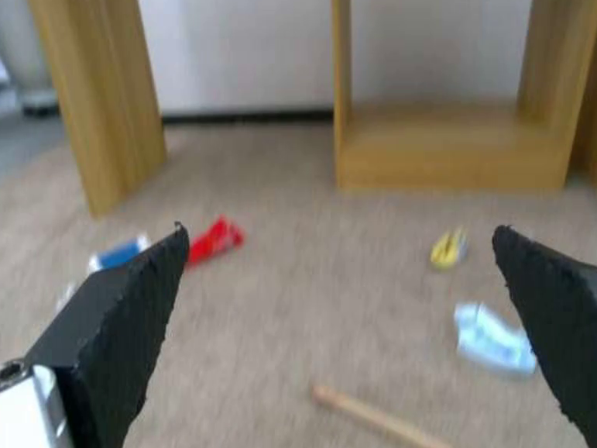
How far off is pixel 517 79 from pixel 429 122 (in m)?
0.445

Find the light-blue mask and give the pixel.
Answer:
(495, 339)

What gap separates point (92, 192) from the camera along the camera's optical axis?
3.396 feet

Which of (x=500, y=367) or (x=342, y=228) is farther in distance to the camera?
(x=342, y=228)

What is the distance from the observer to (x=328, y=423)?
0.513 metres

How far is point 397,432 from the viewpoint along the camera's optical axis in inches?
18.95

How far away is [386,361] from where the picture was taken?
22.82 inches

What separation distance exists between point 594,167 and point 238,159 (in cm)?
102.5

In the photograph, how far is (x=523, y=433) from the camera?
467 millimetres

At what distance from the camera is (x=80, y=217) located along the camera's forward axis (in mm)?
1075

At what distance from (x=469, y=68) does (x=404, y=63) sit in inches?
9.02

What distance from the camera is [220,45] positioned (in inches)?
57.64

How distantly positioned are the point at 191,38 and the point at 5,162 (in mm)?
816

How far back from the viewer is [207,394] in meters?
0.575

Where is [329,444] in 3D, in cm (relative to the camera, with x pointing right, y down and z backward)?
(4.2, 22.5, -49.0)

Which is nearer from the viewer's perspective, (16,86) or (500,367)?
(500,367)

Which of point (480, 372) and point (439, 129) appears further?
point (439, 129)

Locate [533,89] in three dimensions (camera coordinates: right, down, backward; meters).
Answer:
(0.685, -0.294, -1.048)

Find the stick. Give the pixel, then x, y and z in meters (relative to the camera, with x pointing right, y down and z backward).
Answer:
(402, 433), at (0.139, 0.211, -0.479)
